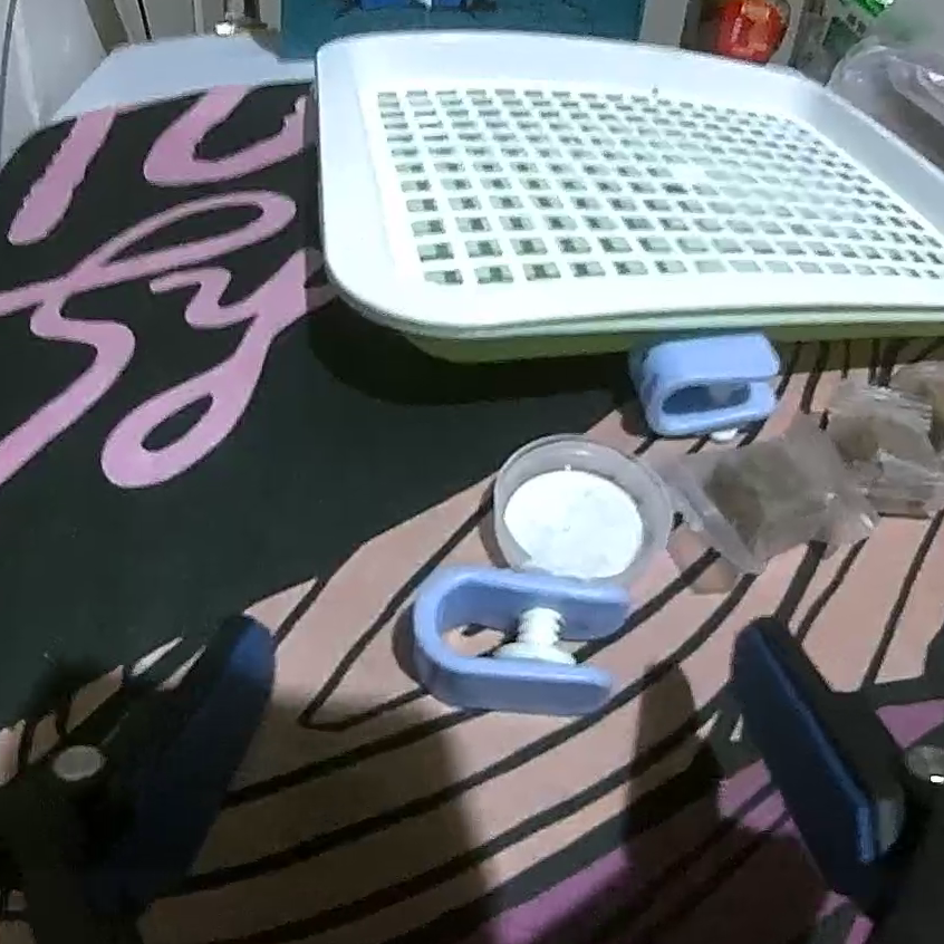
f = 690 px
**Question:** A robot reported the red-lidded jar as the less distant object compared with the blue clip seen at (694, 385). Was that report accurate?
A: yes
B: no
**Answer:** B

**Question:** If the two vertical halves of the frame changed places, would the blue clip be found to the left of the centre line?
A: no
B: yes
**Answer:** B

**Question:** Would pulling the blue clip to the right bring it closer to the centre of the photo?
A: yes
B: no
**Answer:** B

**Question:** Suppose the red-lidded jar gets flicked horizontally so it leaves the picture as soon as possible. Does it go right or left?
A: left
B: right
**Answer:** B

